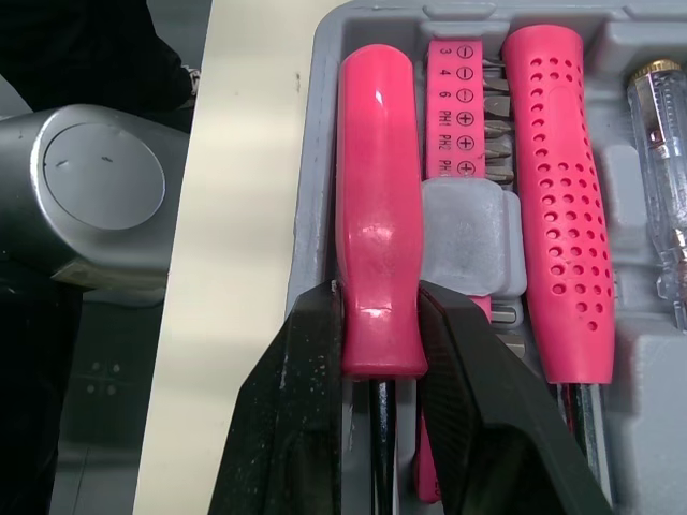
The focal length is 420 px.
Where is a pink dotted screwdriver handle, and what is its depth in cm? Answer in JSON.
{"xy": [557, 193], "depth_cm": 10.7}
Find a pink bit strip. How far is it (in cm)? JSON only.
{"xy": [465, 106], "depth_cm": 11.6}
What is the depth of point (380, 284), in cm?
8.7
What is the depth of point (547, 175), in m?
0.109
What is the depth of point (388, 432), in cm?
8.6
